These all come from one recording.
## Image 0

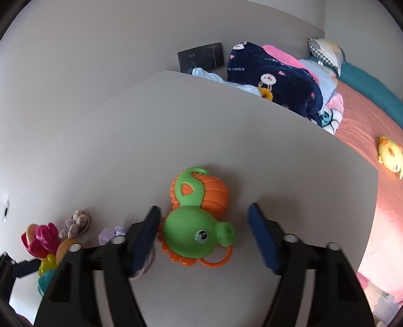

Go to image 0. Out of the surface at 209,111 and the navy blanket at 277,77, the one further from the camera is the navy blanket at 277,77.
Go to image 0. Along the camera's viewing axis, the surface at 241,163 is 14.9 cm out.
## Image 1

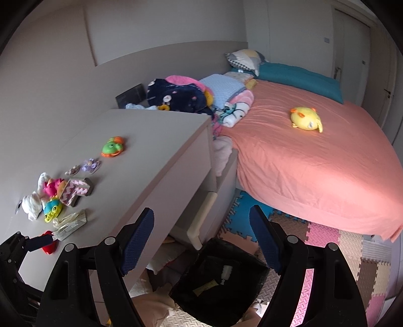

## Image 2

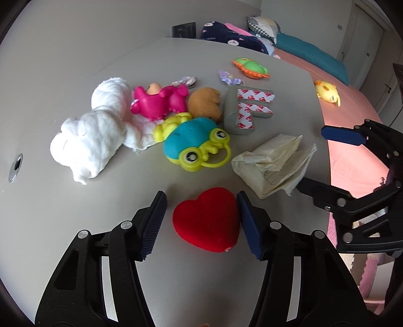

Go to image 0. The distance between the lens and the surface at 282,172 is 13.7 cm.
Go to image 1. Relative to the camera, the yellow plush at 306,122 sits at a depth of 69.4 cm.
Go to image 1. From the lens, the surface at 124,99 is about 60.3 cm away.
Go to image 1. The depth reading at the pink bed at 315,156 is 59.8 cm.
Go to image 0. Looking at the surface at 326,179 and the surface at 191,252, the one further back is the surface at 326,179.
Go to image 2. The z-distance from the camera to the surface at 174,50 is 31.2 cm.
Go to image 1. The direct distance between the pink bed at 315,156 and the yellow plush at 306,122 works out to 22.7 cm.
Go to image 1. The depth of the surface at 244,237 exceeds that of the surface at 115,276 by 79.5 cm.
